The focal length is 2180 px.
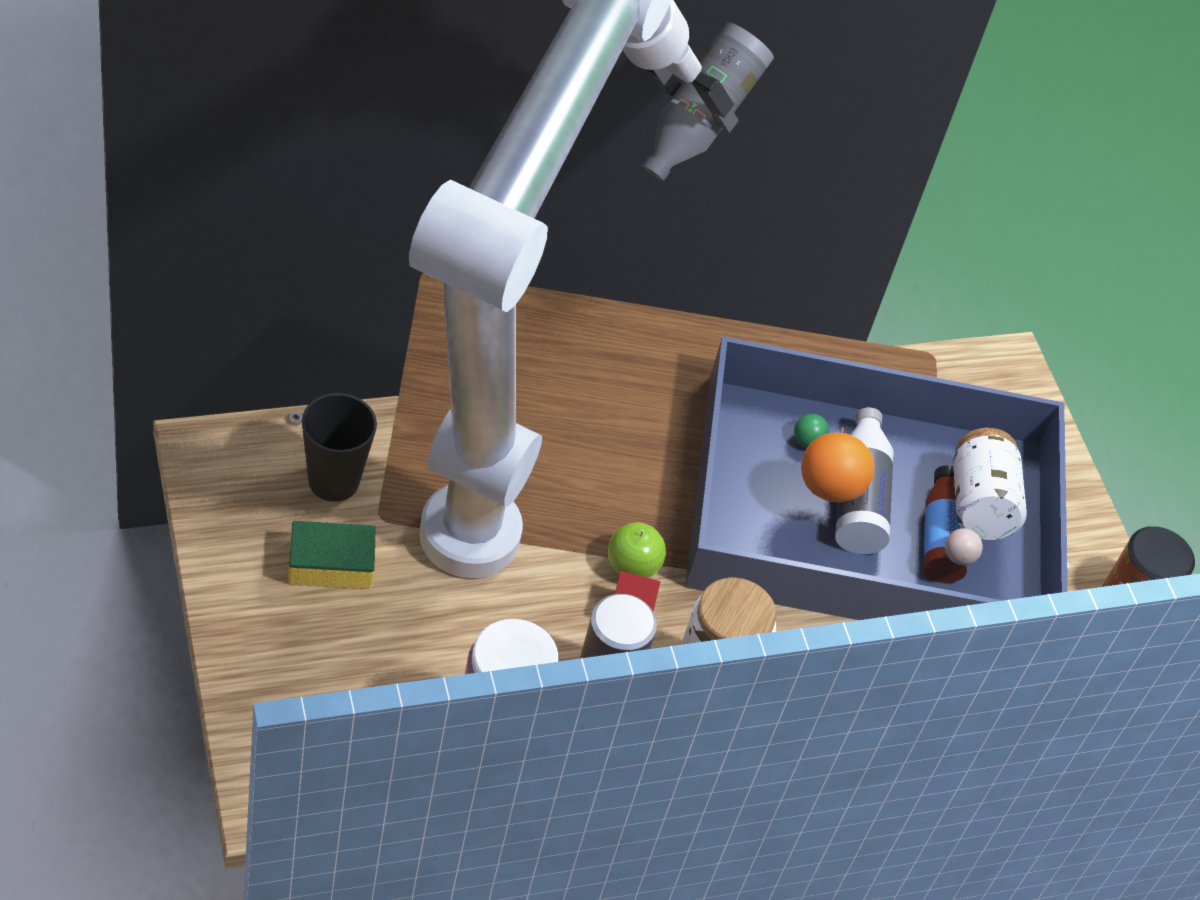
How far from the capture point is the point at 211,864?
2814 millimetres

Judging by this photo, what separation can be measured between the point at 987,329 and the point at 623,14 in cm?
164.5

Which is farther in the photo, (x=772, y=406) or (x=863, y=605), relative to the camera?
(x=772, y=406)

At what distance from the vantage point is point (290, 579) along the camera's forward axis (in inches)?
89.31

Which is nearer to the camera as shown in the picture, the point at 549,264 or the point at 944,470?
the point at 944,470

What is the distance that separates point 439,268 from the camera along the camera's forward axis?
5.979ft

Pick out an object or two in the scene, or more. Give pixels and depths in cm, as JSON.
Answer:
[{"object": "jar", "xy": [989, 484], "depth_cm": 234.2}]

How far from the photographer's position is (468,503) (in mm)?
2247

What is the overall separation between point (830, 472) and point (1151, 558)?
0.35m

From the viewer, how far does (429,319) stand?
252.7 centimetres

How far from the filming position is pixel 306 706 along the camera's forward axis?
5.220 feet

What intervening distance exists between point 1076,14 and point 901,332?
948 mm

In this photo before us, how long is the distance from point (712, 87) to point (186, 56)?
0.59 metres

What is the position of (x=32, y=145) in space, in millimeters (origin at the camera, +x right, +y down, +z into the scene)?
(-918, -493, 3531)

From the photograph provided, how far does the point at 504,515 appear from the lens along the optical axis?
7.641 feet

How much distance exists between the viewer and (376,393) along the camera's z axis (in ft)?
9.85

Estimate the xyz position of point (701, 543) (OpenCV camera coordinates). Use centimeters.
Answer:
(10.7, 9.8, 229.6)
